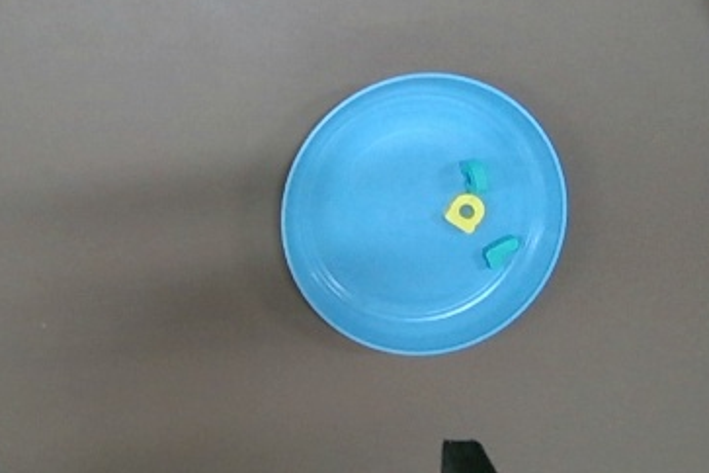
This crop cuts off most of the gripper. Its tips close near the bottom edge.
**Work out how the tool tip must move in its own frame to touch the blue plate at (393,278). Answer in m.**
Right 0.10 m / down 0.05 m / forward 0.37 m.

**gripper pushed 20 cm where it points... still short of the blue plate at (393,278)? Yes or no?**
Yes.

